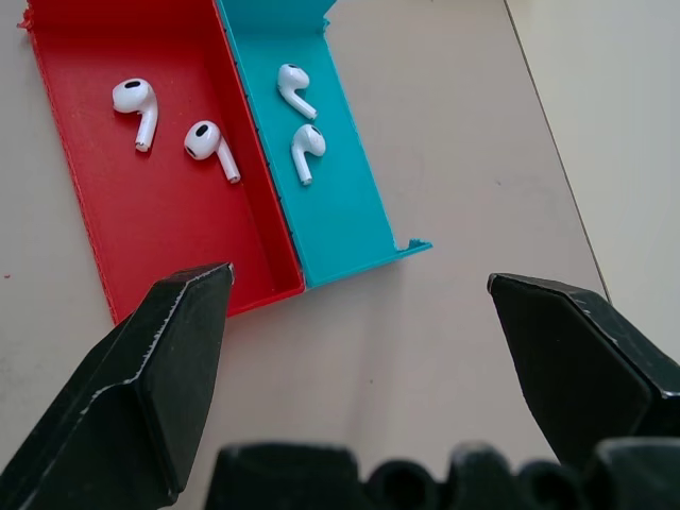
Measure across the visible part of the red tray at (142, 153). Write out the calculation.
True size ≈ 7.9 cm
Edges: (71, 176), (251, 120)
Apparent size = √((251 - 71)² + (176 - 120)²) = 189 px
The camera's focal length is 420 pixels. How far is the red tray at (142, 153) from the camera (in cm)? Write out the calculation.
Distance = focal length · true size / apparent size = 420 · 7.9 / 189 = 17.6 cm
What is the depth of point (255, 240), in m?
0.202
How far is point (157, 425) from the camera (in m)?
0.061
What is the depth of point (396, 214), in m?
0.247
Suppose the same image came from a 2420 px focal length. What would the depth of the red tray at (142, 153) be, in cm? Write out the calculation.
Distance = focal length · true size / apparent size = 2420 · 7.9 / 189 = 101.2 cm
